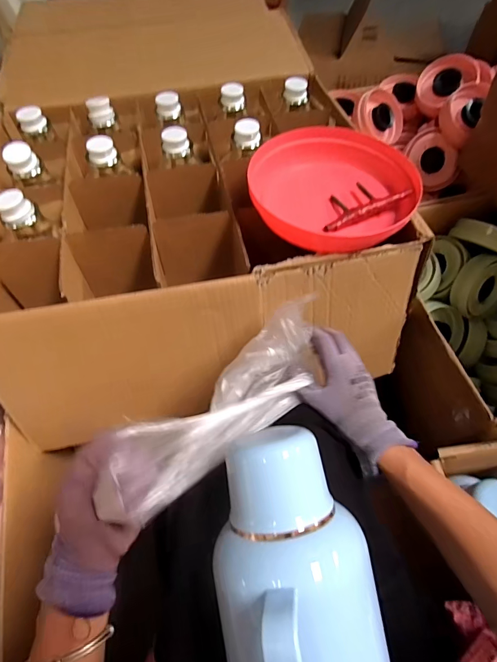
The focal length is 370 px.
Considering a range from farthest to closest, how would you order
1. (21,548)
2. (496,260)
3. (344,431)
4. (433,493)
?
(496,260), (21,548), (344,431), (433,493)

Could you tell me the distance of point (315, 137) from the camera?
57.0 cm

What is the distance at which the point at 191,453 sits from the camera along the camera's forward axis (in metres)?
0.33

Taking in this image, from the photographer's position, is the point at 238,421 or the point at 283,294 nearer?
the point at 238,421

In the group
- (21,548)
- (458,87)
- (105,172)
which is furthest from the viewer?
(458,87)

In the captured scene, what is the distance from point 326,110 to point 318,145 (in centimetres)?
20.1

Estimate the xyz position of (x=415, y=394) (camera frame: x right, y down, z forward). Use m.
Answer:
(0.310, 0.118, 0.692)

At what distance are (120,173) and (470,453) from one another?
69.5 cm

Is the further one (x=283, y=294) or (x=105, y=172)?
(x=105, y=172)

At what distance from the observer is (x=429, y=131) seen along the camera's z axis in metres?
0.86

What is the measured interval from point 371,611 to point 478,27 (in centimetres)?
240.4

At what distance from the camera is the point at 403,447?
380 millimetres

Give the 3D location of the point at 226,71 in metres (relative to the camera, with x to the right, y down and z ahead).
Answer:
(-0.048, -0.559, 0.804)

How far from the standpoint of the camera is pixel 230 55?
0.81 m

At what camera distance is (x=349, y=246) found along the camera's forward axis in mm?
479

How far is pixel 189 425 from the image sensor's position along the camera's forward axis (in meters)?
0.33

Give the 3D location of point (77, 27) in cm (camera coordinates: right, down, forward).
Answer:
(-35.8, -63.6, 78.0)

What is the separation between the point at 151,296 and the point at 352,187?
33.4cm

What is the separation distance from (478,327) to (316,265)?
0.51 metres

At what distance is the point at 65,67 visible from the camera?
0.75m

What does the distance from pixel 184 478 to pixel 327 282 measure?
0.30 meters

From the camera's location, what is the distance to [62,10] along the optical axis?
2.585ft

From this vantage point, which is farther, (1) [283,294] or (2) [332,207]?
(2) [332,207]
